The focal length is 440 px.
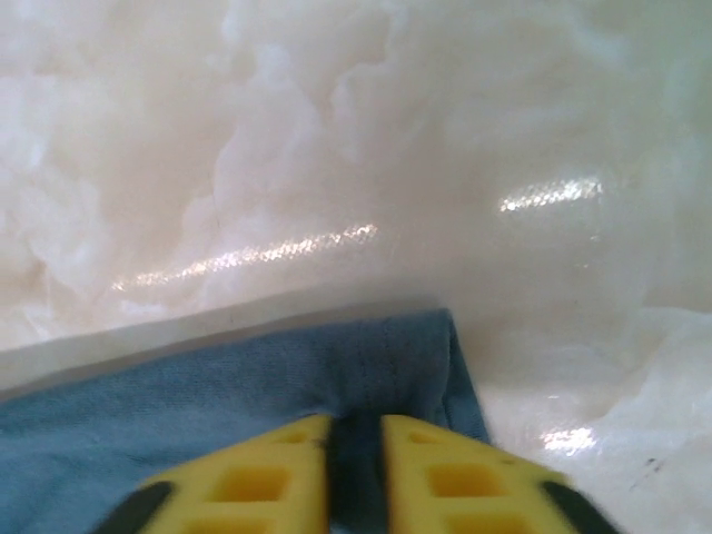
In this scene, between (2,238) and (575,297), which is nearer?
(575,297)

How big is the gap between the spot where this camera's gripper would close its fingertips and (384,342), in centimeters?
2.1

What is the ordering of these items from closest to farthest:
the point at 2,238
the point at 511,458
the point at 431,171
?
the point at 511,458 → the point at 431,171 → the point at 2,238

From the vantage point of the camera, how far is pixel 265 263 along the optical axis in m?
0.105

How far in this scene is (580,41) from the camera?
0.084 meters

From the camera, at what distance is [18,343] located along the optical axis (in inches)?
4.83

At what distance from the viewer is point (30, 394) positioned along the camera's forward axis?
121mm

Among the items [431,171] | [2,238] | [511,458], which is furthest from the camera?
[2,238]

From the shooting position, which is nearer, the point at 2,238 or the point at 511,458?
the point at 511,458

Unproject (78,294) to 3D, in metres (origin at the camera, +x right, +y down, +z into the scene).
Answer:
(-0.074, 0.006, 0.116)

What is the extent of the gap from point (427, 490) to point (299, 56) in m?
0.087

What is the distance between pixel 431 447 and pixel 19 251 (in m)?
0.117

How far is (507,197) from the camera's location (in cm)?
9.3

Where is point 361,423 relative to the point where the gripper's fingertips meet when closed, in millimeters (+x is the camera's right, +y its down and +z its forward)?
(0, 0, 9)

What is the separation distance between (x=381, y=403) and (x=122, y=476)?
0.079 meters

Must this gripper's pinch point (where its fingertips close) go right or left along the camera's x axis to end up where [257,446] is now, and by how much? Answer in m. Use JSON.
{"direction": "left", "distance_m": 0.018}

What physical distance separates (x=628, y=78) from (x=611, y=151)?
14mm

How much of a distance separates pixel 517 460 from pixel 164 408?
0.279 feet

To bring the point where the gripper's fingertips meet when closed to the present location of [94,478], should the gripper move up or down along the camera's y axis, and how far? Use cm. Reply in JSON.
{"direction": "down", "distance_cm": 2.4}

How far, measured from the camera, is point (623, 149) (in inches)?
3.44

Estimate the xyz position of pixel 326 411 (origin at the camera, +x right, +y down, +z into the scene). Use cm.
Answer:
(-0.7, 3.3, 10.4)

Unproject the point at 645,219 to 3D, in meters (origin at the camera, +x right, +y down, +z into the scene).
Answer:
(0.060, -0.011, 0.090)

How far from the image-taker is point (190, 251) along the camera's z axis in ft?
0.354

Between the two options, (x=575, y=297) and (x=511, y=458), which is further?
(x=575, y=297)

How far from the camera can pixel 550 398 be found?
0.332 feet

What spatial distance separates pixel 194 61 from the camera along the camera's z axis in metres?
0.097
